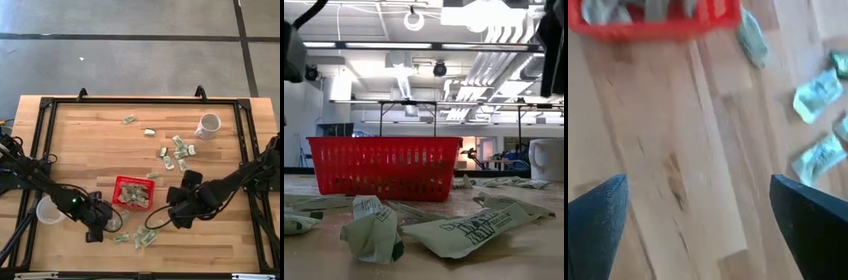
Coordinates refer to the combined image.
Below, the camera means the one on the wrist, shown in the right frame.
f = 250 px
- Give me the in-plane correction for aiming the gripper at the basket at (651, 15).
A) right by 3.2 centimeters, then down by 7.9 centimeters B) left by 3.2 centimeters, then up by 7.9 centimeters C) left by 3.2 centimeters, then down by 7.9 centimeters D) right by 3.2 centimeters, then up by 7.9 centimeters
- B
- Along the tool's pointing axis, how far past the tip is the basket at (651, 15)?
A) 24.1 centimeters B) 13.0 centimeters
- B
